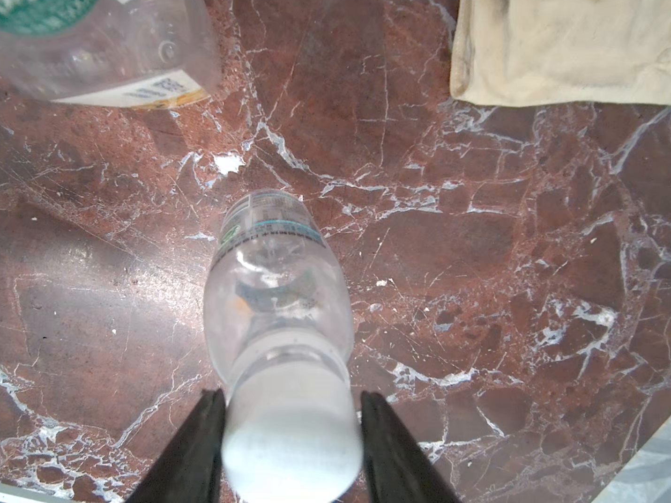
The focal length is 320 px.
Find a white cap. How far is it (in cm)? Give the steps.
Location: (292, 441)
Endpoints: (224, 432), (360, 432)
Apparent span = 360 - 224 = 136 px
True span ≈ 3.5 cm
Depth = focal length · true span / apparent span = 320 · 3.5 / 136 = 8.2 cm
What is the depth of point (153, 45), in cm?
9.0
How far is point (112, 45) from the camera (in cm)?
8.3
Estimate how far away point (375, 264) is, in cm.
26.6
